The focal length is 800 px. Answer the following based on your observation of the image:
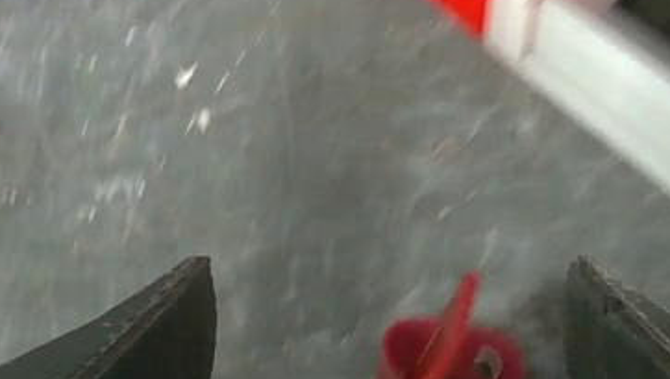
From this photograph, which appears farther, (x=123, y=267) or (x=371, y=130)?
(x=123, y=267)

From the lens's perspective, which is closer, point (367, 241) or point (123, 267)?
point (367, 241)

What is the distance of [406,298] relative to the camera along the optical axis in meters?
0.268

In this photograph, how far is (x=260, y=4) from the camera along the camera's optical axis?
335 mm

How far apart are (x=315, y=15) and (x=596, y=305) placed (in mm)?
223

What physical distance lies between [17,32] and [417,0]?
243 millimetres

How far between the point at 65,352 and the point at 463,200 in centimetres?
18.0

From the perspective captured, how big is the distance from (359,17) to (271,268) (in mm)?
101

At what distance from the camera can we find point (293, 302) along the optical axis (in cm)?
29.4

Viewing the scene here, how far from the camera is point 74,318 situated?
35.8cm

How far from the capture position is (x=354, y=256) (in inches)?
11.13

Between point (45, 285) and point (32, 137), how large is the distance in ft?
0.252

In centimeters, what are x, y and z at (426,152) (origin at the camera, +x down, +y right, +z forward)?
(-1.3, 3.2, 27.5)

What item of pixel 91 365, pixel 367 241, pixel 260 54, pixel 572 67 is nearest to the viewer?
pixel 91 365

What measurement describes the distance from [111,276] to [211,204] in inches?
2.39

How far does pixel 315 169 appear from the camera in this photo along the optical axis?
30.1 centimetres

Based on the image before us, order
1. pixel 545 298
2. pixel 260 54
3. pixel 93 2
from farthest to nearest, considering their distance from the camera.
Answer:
pixel 93 2
pixel 260 54
pixel 545 298

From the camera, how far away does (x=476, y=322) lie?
25.2cm

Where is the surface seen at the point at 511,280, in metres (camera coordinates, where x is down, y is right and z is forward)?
(0.028, 0.056, 0.248)

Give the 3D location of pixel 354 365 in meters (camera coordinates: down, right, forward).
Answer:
(0.060, 0.007, 0.274)

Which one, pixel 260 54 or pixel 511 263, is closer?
pixel 511 263

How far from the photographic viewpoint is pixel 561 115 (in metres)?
0.249

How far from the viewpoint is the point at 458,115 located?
10.67 inches
